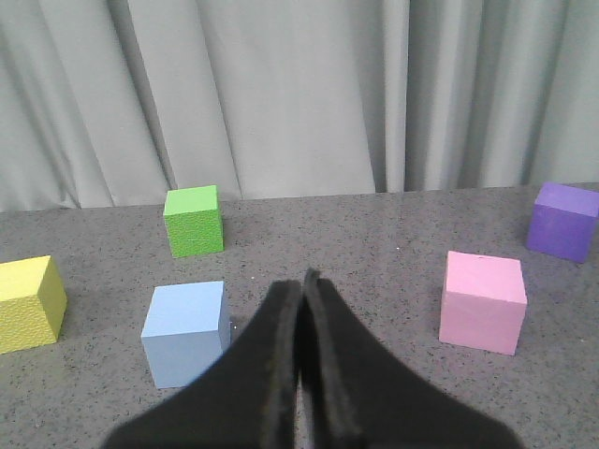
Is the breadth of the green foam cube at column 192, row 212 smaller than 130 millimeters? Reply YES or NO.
YES
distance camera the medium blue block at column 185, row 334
The medium blue block at column 185, row 334 sits about 14.2 inches away.
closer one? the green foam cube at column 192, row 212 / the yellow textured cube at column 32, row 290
Pretty sure it's the yellow textured cube.
